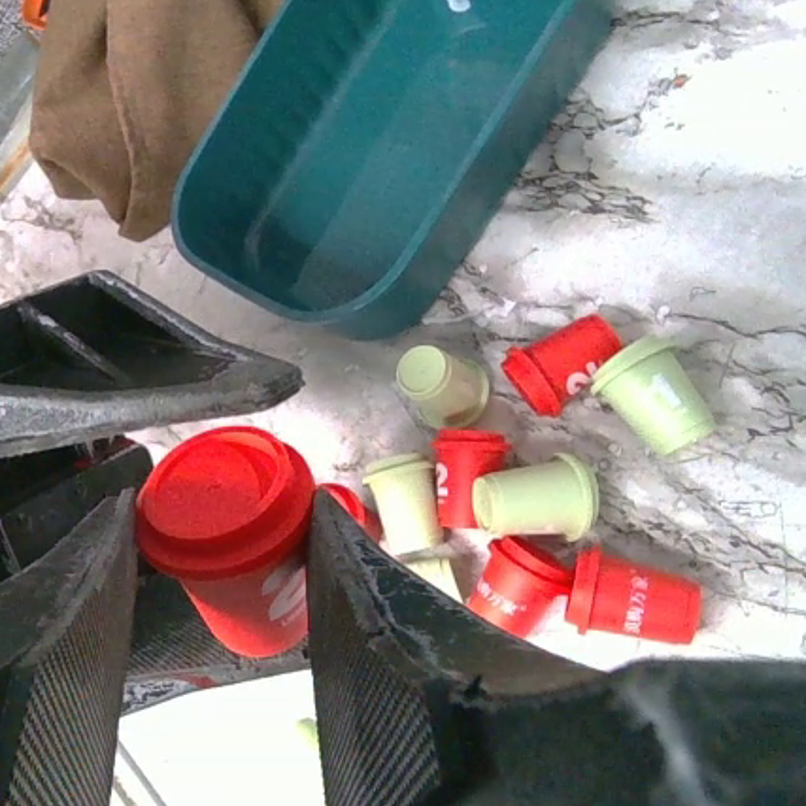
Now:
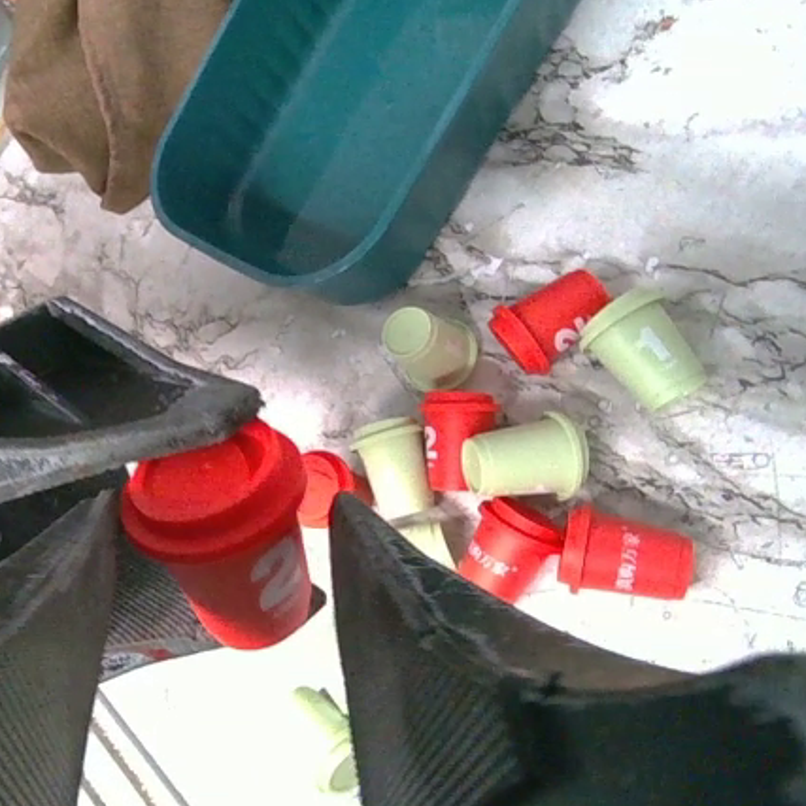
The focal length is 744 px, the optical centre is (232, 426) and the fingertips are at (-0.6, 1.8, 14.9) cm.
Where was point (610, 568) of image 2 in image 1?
[618, 611]
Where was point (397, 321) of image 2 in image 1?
[411, 359]
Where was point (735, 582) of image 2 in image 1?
[741, 629]
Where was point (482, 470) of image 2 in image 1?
[492, 509]
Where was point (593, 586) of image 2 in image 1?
[601, 627]
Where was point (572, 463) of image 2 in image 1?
[582, 504]
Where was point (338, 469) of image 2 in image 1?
[349, 501]
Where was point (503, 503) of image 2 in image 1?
[512, 541]
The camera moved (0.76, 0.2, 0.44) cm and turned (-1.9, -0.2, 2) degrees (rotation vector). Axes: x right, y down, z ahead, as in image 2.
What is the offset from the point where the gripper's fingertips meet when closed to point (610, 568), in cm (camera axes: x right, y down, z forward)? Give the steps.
Match in image 1: (618, 611)
Lens distortion: small
With the camera's turn undone = (618, 611) rotated by (1.9, 0.2, -2) degrees = (624, 572)
Shift in x = 624 - 610 = 14 px
Pixels from centre = 624 - 232 = 392 px
Depth = (focal length * move right - pixels from centre * move ahead) / shift = (744 * 0.76 - 392 * 0.44) / 14 = (565.44 - 172.48) / 14 = 392.96 / 14 = 28.1 cm
Right of the camera = (x - centre x) * depth / focal length = (610 - 232) * 28.1 / 744 = 14.3 cm
Down from the camera = (y - centre y) * depth / focal length = (568 - 426) * 28.1 / 744 = 5.4 cm
From the fingertips = (right, down, depth) - fingertips = (14.3, 5.4, 28.1) - (-0.6, 1.8, 14.9) = (14.9, 3.6, 13.2) cm
Between the fingers? no
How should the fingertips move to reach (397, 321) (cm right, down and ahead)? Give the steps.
Match in image 1: (411, 359)
Lens distortion: small, but the shift is too small to rely on once the turn is undone
Estimated depth ~ 33.3 cm
Right of the camera = (x - centre x) * depth / focal length = (397 - 232) * 33.3 / 744 = 7.4 cm
Down from the camera = (y - centre y) * depth / focal length = (321 - 426) * 33.3 / 744 = -4.7 cm
From the fingertips = (right, down, depth) - fingertips = (7.4, -4.7, 33.3) - (-0.6, 1.8, 14.9) = (8.0, -6.5, 18.4) cm
Between the fingers? no
